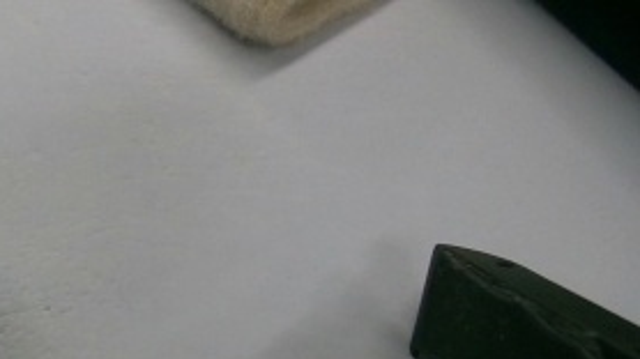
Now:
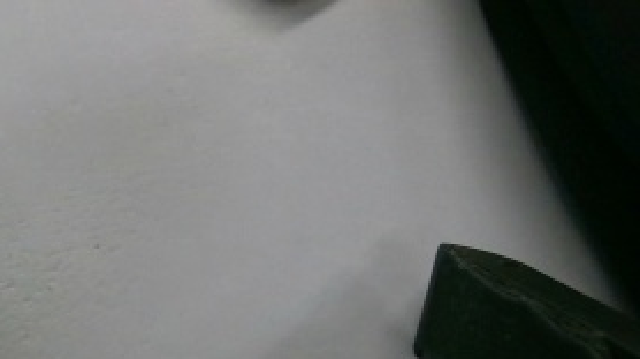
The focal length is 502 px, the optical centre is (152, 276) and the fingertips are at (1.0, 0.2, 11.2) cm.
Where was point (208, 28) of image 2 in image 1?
[181, 74]
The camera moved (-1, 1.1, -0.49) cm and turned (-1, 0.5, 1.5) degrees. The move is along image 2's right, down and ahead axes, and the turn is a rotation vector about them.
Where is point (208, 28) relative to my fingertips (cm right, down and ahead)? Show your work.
In image 1: (181, 74)
Lens distortion: small
Corrected for the turn = (181, 74) rotated by (1, -0.5, -1.5) degrees = (171, 63)
Shift in x = 171 − 208 = -37 px
Pixels from centre = 171 − 152 = 19 px
Depth = (focal length × move right − pixels from centre × move ahead) ÷ shift = (502 × (-1) − 19 × (-0.49)) ÷ (-37) = (-502 − (-9.31)) ÷ (-37) = -492.69 ÷ (-37) = 13.3 cm
Right of the camera = (x − centre x) × depth ÷ focal length = (208 − 152) × 13.3 ÷ 502 = 1.5 cm
Down from the camera = (y − centre y) × depth ÷ focal length = (28 − 276) × 13.3 ÷ 502 = -6.6 cm
Offset = (right, down, depth) − fingertips = (1.5, -6.6, 13.3) − (1.0, 0.2, 11.2) = (0.5, -6.8, 2.1) cm
Would closing now pinch that exact spot? no
